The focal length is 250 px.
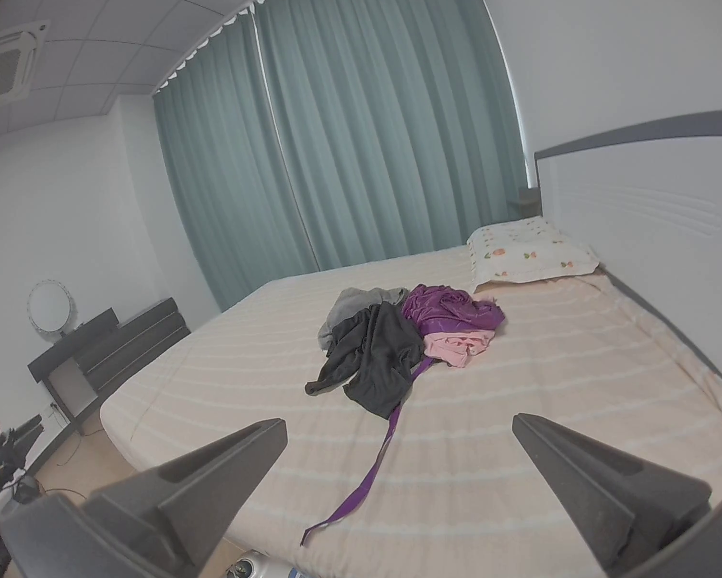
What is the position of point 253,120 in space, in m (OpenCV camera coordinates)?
(-0.939, -1.407, 1.807)

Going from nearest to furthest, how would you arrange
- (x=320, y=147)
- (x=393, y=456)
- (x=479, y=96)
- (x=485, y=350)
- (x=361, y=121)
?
(x=393, y=456) → (x=485, y=350) → (x=479, y=96) → (x=361, y=121) → (x=320, y=147)

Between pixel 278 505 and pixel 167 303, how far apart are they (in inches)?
111.07

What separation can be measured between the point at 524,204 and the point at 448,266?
687 millimetres

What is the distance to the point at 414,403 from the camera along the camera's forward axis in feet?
1.460

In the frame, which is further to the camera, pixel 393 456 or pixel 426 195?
pixel 426 195

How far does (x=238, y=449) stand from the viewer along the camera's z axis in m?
0.067

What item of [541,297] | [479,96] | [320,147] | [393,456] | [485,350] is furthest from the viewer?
[320,147]

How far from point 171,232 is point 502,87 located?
3.303 meters

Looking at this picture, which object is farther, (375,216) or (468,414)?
(375,216)

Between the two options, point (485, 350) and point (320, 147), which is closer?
point (485, 350)

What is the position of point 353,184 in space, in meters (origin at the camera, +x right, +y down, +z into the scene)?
(-0.068, -0.770, 1.774)

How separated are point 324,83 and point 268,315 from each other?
1.659 m

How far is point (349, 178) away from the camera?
5.793ft

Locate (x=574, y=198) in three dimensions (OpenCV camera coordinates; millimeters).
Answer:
(792, -352, 698)

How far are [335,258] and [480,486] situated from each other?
193.3 centimetres

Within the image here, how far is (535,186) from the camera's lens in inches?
47.37

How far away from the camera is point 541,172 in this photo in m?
0.981

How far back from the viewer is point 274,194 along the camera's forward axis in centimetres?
202.1

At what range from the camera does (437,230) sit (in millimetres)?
1712

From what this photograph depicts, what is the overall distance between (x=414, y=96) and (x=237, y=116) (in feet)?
5.001

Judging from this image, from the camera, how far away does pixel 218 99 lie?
71.49 inches

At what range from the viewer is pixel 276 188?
199.0 cm
